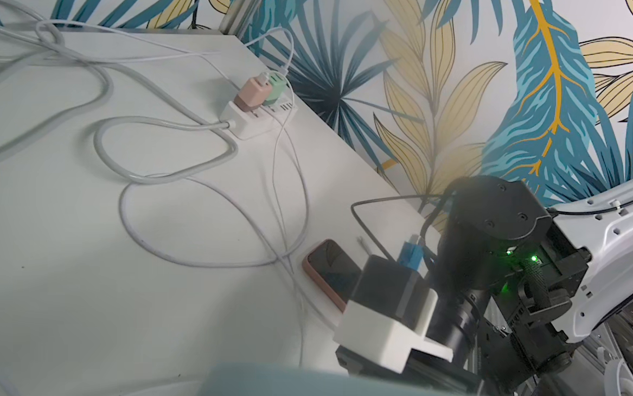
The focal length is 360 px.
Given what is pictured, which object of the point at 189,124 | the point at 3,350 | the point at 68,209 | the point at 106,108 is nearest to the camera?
the point at 3,350

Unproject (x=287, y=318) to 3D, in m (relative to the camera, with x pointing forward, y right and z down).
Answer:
(0.428, -0.027, 0.126)

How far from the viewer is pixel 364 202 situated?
26.86 inches

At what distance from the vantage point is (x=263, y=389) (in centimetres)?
6.5

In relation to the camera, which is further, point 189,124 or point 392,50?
point 392,50

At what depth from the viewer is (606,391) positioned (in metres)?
0.658

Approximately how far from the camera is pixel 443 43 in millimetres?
693

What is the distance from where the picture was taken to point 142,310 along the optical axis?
14.07 inches

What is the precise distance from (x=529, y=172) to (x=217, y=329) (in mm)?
664

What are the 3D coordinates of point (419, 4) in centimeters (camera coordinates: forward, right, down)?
(68.7, 20.6, -36.1)

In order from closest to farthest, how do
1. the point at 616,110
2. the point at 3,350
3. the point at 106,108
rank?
the point at 3,350 < the point at 106,108 < the point at 616,110

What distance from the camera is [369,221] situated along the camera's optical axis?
2.139 ft

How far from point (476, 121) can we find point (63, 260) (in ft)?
2.247

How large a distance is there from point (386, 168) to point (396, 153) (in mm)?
43

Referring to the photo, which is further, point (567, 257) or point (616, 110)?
point (616, 110)

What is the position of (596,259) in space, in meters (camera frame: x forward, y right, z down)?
(0.279, 0.245, 0.052)

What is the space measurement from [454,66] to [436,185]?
251 mm

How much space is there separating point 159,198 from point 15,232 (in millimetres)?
120

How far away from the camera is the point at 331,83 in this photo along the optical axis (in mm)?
828

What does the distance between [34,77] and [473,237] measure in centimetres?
48.5

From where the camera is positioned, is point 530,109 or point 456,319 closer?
point 456,319

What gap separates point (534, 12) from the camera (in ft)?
1.981

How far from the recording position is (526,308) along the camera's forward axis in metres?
0.280
